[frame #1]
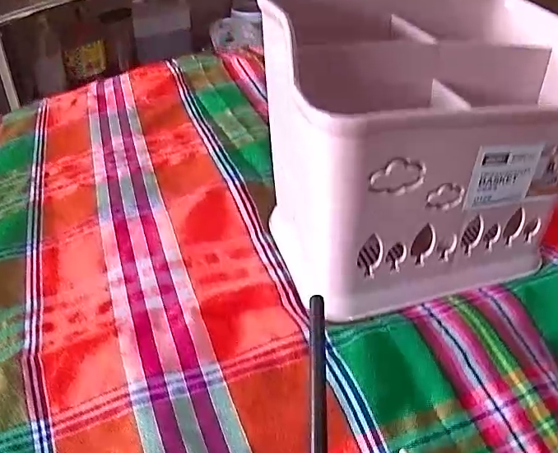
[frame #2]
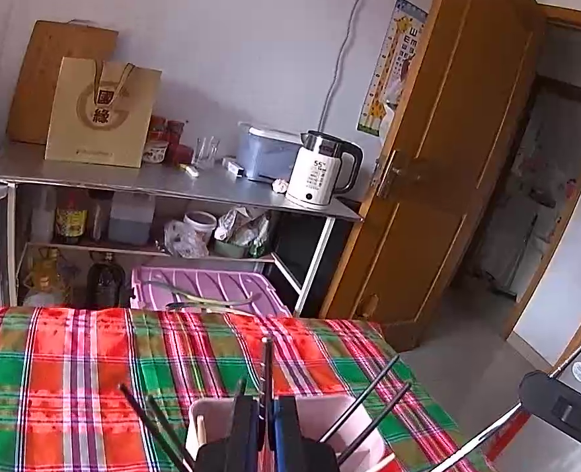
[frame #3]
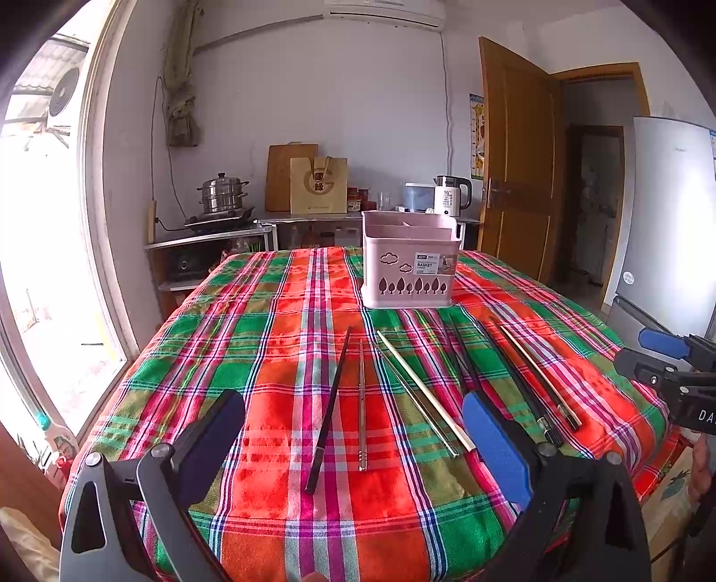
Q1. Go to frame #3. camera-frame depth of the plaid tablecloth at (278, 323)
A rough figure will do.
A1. approximately 38 cm

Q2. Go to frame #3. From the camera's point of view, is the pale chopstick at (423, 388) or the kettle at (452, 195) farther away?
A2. the kettle

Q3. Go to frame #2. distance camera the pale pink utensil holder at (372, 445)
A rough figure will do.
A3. approximately 30 cm

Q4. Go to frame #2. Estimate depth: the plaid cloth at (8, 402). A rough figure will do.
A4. approximately 34 cm

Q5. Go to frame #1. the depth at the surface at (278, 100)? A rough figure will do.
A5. approximately 23 cm

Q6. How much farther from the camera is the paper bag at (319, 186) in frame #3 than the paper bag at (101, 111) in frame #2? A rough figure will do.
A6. 29 cm

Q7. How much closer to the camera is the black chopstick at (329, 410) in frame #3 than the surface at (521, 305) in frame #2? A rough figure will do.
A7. 249 cm

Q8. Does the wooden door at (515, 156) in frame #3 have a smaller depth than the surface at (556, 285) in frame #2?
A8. yes

